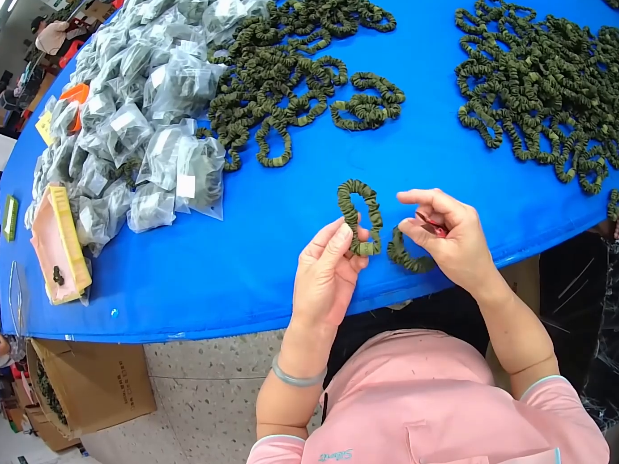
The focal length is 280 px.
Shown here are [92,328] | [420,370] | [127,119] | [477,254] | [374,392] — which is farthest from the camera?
[92,328]

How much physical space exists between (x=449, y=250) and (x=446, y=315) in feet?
1.008

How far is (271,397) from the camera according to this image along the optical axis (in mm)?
321

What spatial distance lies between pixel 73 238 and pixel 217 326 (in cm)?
38.0

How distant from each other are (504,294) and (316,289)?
0.671 feet

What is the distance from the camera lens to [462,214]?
230mm

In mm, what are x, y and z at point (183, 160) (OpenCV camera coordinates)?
(-202, -113, 397)

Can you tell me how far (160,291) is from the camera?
1.426 ft

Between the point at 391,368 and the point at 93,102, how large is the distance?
2.527 ft

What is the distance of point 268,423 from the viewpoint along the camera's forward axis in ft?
1.057

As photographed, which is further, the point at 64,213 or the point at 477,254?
the point at 64,213

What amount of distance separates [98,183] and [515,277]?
1086 millimetres

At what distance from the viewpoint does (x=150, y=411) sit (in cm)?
130.3

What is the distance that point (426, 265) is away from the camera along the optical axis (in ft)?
0.971

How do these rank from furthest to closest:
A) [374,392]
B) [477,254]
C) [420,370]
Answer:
[420,370]
[374,392]
[477,254]

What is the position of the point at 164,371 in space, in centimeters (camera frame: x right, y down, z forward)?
(-88.6, 86.1, 135.2)

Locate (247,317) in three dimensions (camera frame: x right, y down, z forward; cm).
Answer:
(-9.2, 12.6, 38.8)

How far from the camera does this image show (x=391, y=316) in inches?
20.65

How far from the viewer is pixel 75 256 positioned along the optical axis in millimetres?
416

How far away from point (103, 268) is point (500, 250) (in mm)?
771

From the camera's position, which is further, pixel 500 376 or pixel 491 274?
pixel 500 376

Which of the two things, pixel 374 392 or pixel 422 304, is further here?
pixel 422 304

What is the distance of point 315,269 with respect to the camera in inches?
10.70
